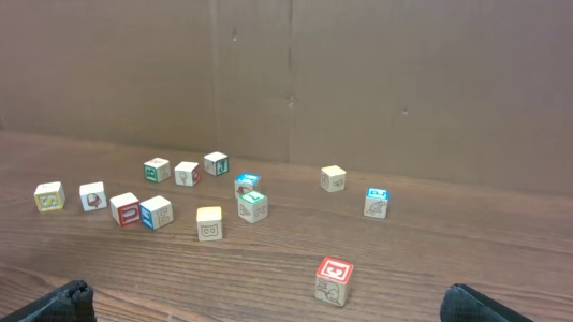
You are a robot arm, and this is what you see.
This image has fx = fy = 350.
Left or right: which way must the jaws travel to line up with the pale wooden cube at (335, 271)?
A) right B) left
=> A) right
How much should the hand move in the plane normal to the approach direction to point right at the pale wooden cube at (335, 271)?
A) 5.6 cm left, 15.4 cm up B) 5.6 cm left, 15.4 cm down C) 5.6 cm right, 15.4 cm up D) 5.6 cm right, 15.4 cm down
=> D) 5.6 cm right, 15.4 cm down
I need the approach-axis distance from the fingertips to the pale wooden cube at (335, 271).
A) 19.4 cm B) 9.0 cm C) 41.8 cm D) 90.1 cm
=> A) 19.4 cm
